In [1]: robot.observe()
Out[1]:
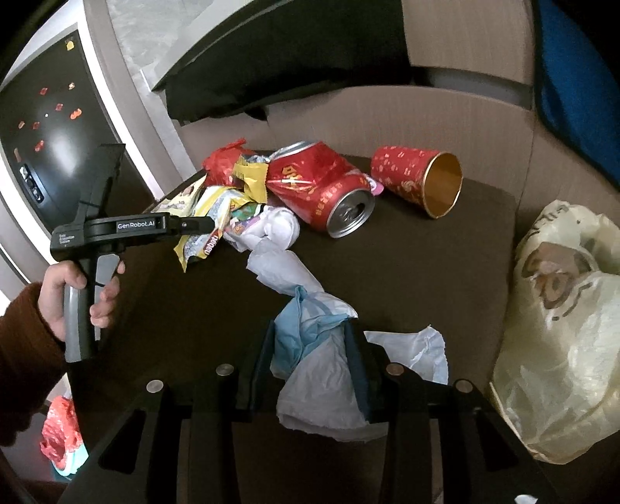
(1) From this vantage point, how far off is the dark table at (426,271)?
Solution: 0.173 m
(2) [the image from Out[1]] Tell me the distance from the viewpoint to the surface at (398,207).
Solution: 0.230 m
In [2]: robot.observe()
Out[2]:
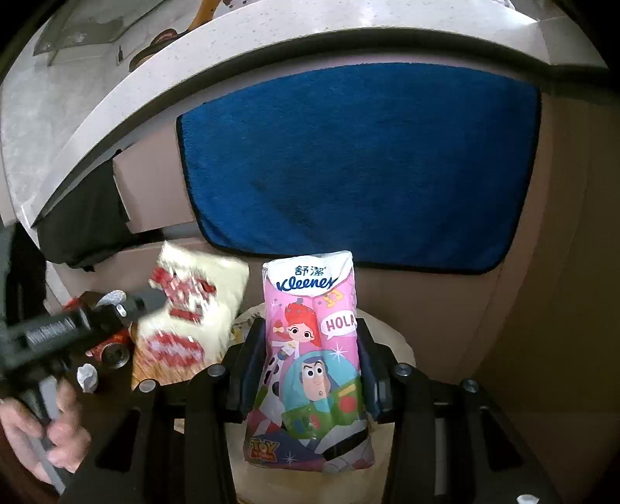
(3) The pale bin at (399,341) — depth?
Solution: 0.208 m
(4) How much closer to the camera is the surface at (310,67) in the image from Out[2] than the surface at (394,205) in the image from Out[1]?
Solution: 0.076 m
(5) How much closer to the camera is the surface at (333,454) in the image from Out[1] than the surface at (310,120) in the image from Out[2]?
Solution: 0.073 m
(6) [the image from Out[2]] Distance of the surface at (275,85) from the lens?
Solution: 0.163 m
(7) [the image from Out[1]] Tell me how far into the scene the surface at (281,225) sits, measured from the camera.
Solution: 0.205 m
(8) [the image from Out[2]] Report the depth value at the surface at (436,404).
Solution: 0.061 m
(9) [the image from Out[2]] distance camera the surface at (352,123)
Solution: 0.173 m
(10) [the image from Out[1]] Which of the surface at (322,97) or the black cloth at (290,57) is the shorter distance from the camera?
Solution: The black cloth at (290,57)
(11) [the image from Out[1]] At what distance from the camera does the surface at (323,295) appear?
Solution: 0.127 m
